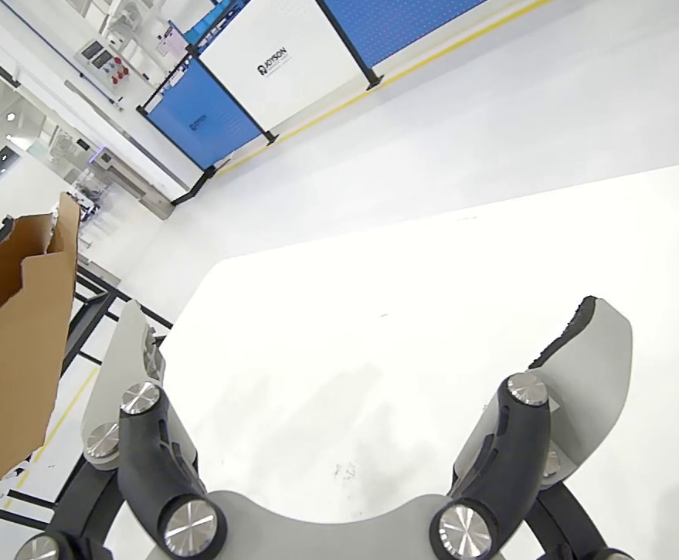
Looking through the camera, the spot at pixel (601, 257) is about 29.7 centimetres away.
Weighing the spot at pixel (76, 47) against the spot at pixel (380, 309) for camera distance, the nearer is the spot at pixel (380, 309).
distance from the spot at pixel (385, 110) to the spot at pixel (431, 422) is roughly 267.8 centimetres
